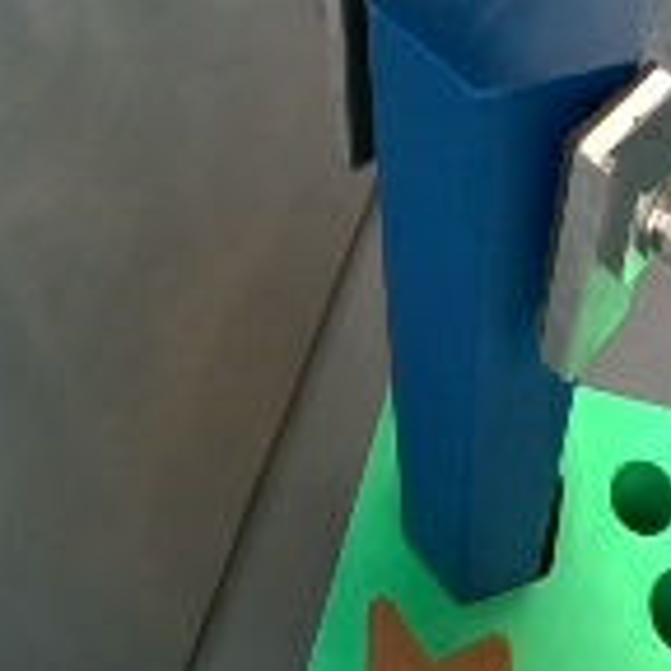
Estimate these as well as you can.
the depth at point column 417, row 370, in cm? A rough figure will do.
18 centimeters.

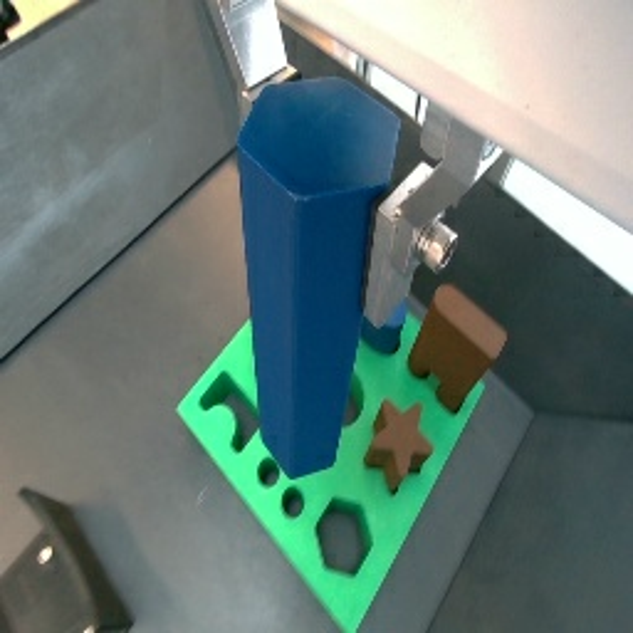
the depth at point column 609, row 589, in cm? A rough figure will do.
30 centimeters.

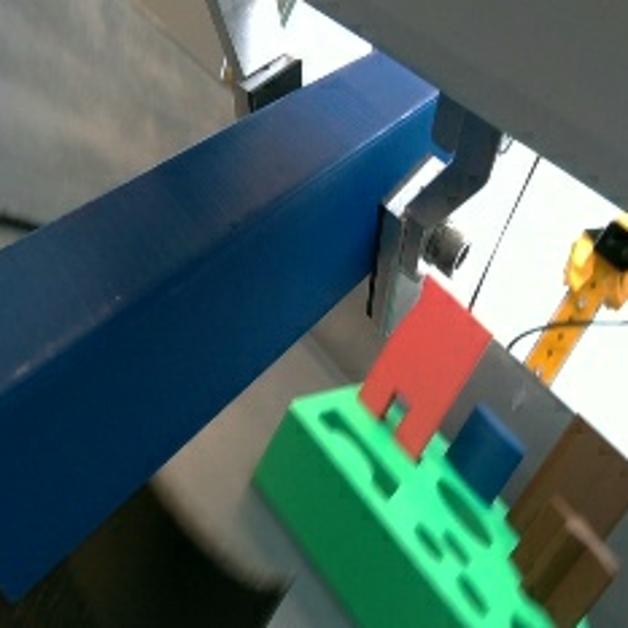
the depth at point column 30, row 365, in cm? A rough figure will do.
7 centimeters.

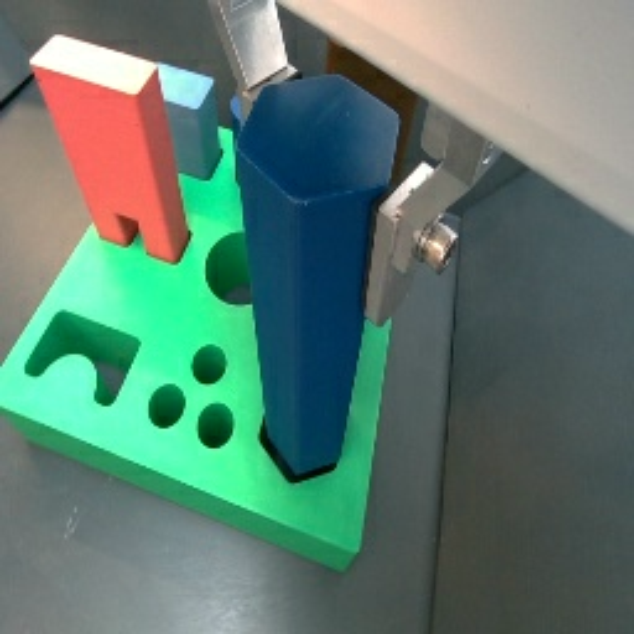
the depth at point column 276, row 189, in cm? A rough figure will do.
11 centimeters.

